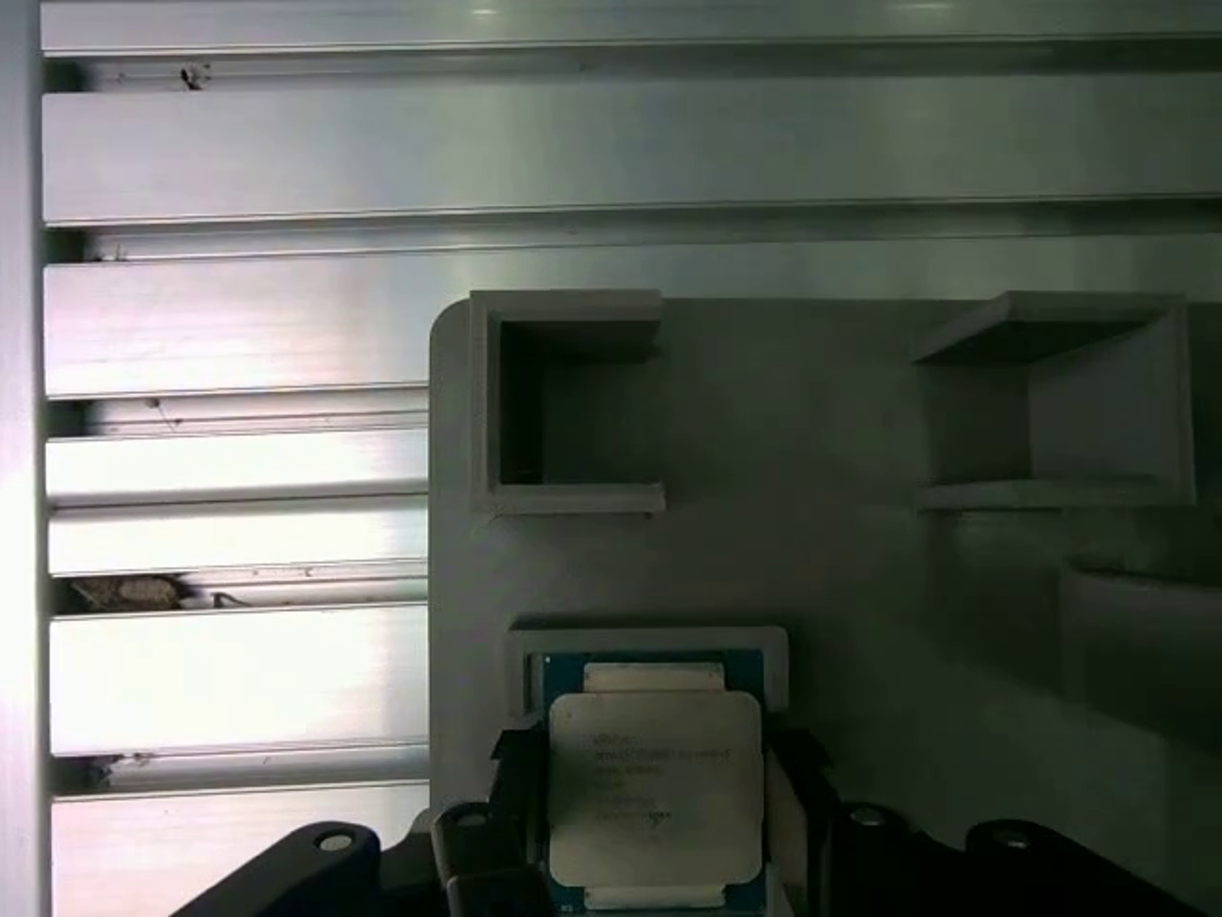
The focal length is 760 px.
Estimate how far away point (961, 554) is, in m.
0.168
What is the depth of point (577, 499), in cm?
12.8
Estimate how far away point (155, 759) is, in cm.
16.8
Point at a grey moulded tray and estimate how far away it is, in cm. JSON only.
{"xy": [1058, 392], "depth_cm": 15.9}
